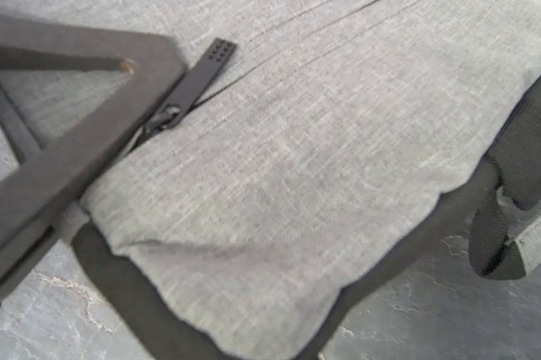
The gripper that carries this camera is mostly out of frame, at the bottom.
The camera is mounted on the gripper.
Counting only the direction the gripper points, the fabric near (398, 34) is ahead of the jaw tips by 7.5 centimetres.
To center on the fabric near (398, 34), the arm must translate right.
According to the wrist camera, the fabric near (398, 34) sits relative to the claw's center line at 6.9 centimetres up.
